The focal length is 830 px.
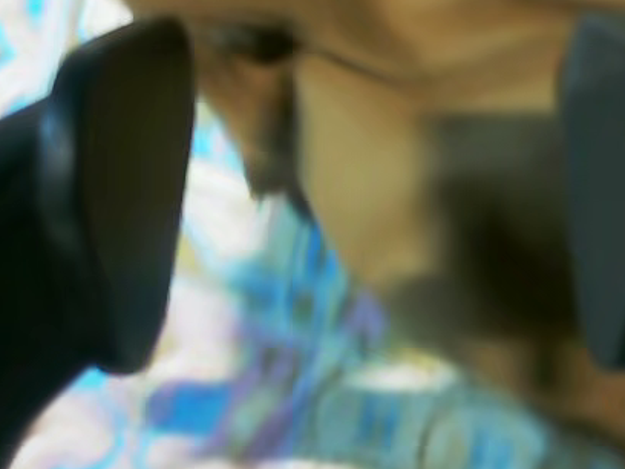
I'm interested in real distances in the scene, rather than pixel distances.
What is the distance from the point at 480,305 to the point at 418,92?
1.88 inches

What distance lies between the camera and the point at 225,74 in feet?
0.615

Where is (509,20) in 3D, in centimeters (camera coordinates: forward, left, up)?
(17.1, -4.2, 4.6)

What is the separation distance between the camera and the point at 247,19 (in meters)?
0.184

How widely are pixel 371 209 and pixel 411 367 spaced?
1.64 inches

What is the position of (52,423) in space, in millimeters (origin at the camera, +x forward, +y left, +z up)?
(226, 64, -46)

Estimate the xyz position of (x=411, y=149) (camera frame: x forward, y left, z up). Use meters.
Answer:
(0.180, -0.022, 0.019)

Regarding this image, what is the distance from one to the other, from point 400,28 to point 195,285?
0.266ft

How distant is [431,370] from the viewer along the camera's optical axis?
0.650 ft

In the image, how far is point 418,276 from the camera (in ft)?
0.594

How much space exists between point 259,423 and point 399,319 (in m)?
0.045

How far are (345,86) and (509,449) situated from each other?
0.092 m

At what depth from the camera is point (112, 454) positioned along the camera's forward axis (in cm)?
22.3

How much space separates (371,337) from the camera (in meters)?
0.201

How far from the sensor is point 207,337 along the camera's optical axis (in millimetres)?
212

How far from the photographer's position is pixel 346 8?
180 mm

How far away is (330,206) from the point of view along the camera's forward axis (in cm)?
18.6

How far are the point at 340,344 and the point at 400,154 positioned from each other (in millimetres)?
51
